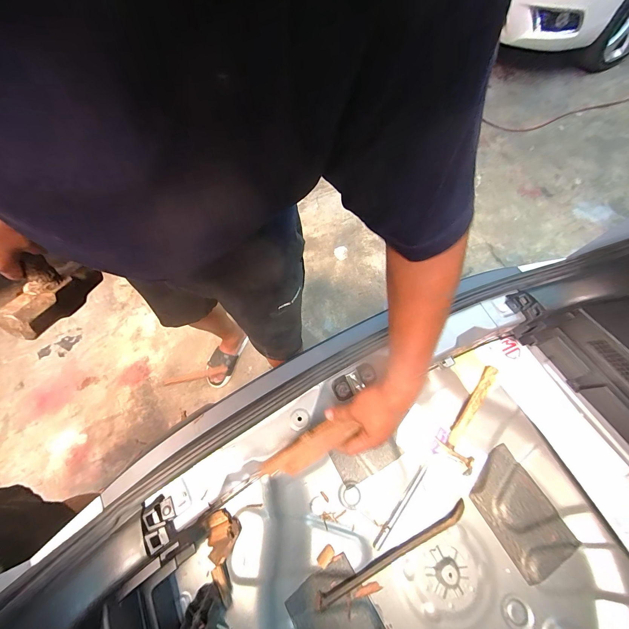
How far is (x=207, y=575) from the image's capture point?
54.2 centimetres

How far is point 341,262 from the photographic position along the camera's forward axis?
1.459 metres

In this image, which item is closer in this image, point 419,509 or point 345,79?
point 345,79

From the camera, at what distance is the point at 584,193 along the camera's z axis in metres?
1.447

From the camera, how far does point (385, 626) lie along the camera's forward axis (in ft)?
1.839

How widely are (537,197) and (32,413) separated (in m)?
2.549

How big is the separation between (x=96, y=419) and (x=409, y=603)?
1191 mm

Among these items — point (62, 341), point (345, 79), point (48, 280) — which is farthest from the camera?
point (62, 341)

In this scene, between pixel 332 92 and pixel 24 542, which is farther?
pixel 24 542

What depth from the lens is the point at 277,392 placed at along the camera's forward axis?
0.552 m

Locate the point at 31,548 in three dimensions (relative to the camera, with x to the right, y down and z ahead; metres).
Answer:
(-0.518, 0.429, 0.525)

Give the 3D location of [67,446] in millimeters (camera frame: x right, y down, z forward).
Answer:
(-929, 498, 1078)

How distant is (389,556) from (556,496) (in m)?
0.383

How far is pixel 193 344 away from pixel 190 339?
26 millimetres

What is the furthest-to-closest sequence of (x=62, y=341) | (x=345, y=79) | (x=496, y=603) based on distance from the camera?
(x=62, y=341) → (x=496, y=603) → (x=345, y=79)

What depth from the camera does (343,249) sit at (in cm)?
148.0

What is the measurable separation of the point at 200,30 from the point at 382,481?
0.882 m

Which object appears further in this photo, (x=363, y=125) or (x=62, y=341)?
(x=62, y=341)

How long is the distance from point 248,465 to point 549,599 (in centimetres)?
66.1

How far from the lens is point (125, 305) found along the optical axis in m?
1.340

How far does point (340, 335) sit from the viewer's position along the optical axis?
60.2cm

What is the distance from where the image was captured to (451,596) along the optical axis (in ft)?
1.874

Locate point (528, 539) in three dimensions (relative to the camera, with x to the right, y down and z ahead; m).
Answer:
(0.459, 0.482, 0.615)
